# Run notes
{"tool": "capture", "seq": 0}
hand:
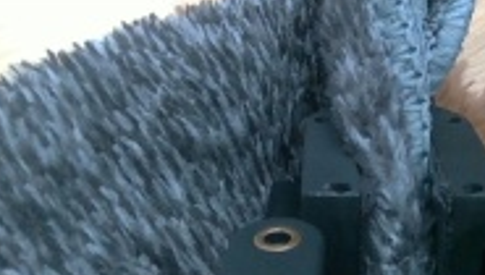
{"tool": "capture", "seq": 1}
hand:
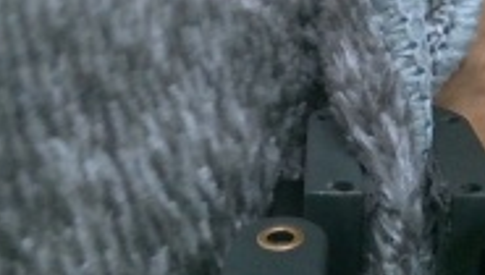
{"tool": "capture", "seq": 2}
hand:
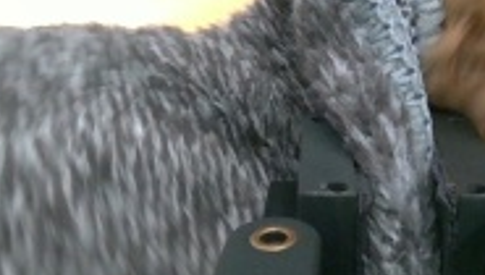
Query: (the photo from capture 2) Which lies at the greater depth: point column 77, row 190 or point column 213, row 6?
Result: Point column 213, row 6
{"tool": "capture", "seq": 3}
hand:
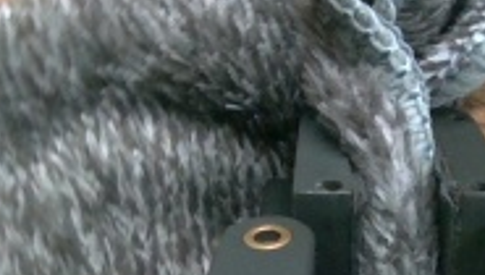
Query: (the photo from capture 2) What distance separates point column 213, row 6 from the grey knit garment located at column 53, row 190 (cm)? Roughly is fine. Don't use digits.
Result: Twenty-four centimetres
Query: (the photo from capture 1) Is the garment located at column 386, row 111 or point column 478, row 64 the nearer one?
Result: The garment located at column 386, row 111
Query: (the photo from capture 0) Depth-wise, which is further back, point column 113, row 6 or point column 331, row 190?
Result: Point column 113, row 6
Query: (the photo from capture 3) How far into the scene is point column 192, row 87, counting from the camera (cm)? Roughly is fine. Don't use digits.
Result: Twelve centimetres
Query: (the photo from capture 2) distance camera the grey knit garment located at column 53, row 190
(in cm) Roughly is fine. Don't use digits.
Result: Ten centimetres
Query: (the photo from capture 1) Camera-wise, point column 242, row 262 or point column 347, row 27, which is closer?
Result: Point column 242, row 262
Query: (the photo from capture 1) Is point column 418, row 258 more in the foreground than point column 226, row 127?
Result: Yes
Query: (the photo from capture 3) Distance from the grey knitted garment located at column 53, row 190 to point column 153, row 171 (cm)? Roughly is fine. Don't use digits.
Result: Two centimetres
